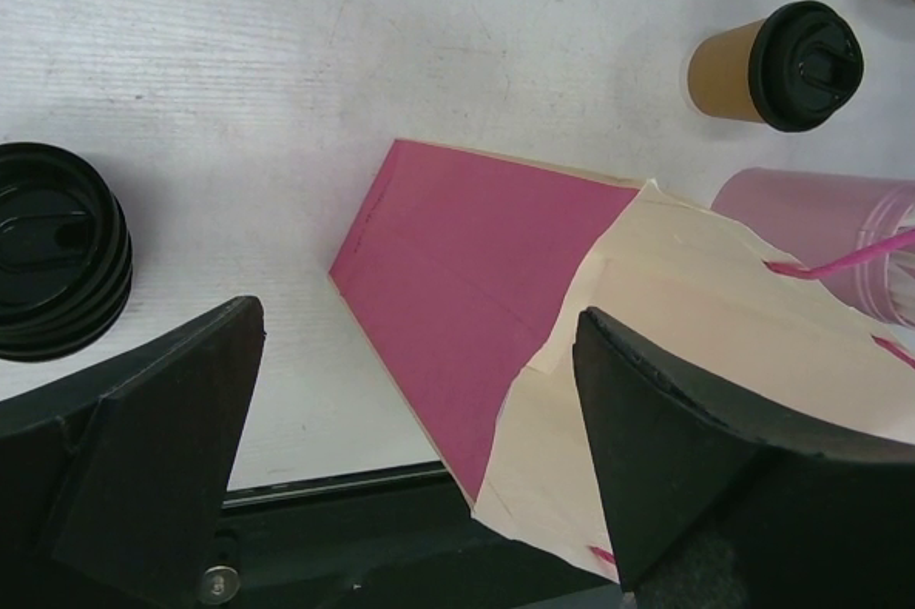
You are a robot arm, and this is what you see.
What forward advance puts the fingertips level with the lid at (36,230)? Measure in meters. 0.105 m
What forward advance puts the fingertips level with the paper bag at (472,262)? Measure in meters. 0.060 m
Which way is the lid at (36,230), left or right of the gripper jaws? left
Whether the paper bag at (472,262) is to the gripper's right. yep
